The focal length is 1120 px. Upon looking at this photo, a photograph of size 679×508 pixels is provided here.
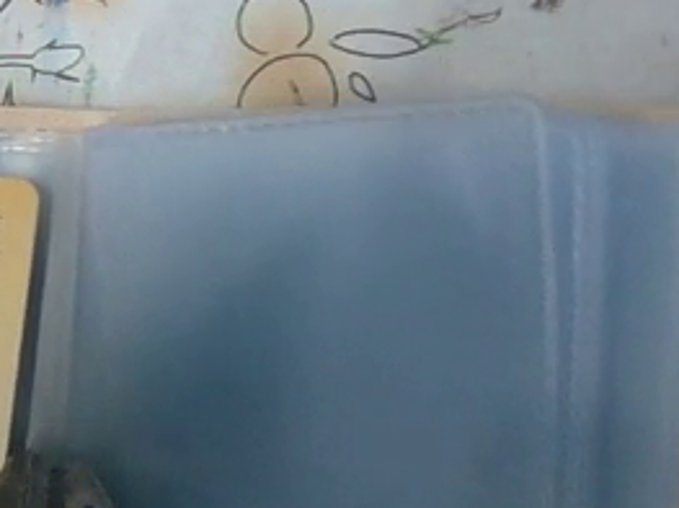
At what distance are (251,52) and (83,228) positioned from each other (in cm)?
3.1

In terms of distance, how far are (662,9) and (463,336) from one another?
0.141 ft

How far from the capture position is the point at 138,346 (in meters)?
0.142

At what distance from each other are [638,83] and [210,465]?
0.067 meters

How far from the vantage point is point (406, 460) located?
13.7 centimetres

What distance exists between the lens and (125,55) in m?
0.152

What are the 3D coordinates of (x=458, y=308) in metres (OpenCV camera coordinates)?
(0.013, 0.006, 0.137)

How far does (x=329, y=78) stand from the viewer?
14.7 centimetres

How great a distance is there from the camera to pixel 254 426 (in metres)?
0.139

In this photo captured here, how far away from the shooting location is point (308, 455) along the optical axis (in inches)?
5.44

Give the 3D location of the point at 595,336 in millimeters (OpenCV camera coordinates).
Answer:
(27, 10, 135)

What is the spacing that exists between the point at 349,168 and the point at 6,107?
0.051 metres

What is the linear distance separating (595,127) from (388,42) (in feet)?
0.089

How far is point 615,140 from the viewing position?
0.135 meters

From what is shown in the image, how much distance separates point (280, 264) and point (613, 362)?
3.9 cm

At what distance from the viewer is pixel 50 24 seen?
15.4 cm

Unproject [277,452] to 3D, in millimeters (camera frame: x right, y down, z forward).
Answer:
(-8, 24, 138)

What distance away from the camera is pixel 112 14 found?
0.501ft
